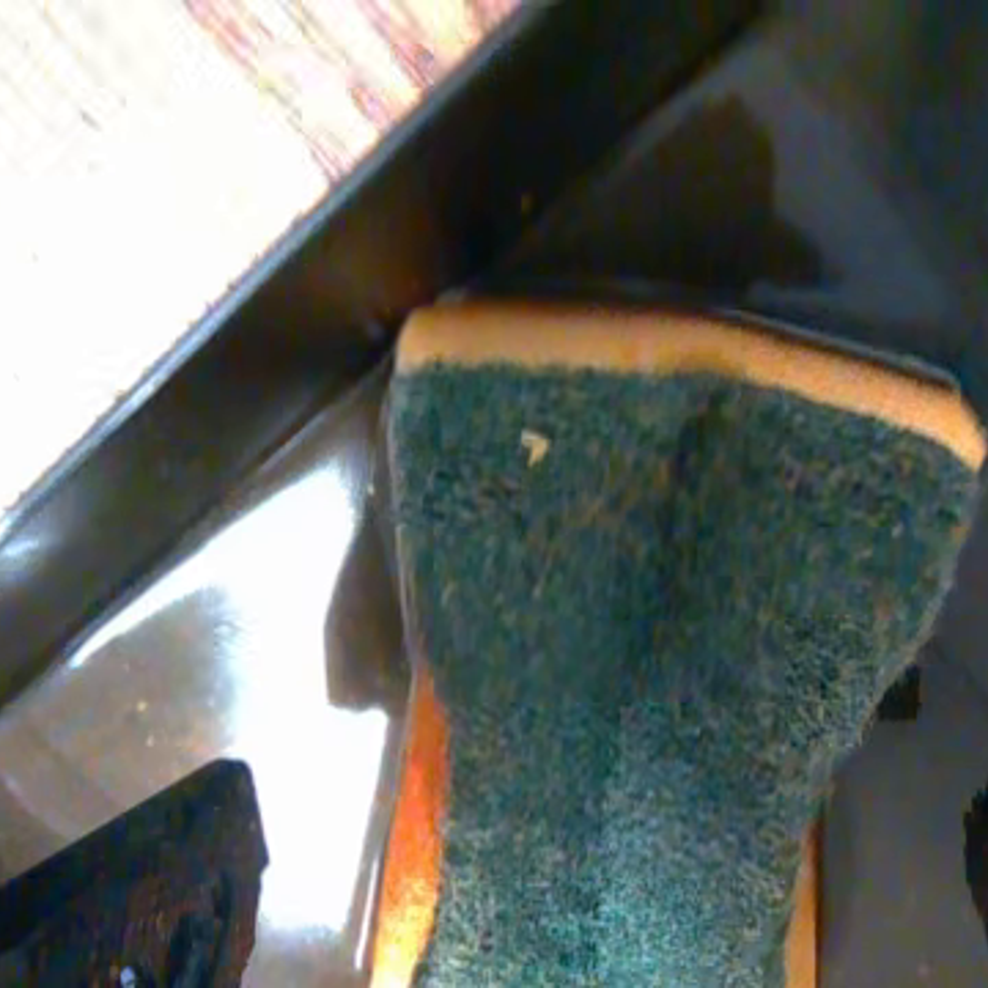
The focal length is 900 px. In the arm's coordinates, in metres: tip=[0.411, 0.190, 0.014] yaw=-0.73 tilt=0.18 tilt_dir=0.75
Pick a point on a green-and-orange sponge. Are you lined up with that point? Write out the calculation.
Green-and-orange sponge: pixel (665, 660)
Going straight down, the gripper lands at: (607, 811)
Offset right in the image ≈ 0.006 m
Offset up in the image ≈ 0.022 m
Image right, in the arm's axes = (cos(yaw), sin(yaw)) = (cos(-0.73), sin(-0.73)) = (0.745, -0.667)
Image up, in the arm's axes = (-sin(yaw), cos(yaw)) = (0.667, 0.745)
Move = offset right * image right + offset up * image up = 0.006 * (0.745, -0.667) + 0.022 * (0.667, 0.745) = (0.019, 0.012) m
Target = tip + move = (0.411, 0.190) + (0.019, 0.012) = (0.430, 0.202) m
Distance to move = sqrt(0.019^2 + 0.012^2) = 0.022 m
Lined up (within 0.02 m)? 0.022 >= 0.02, so no
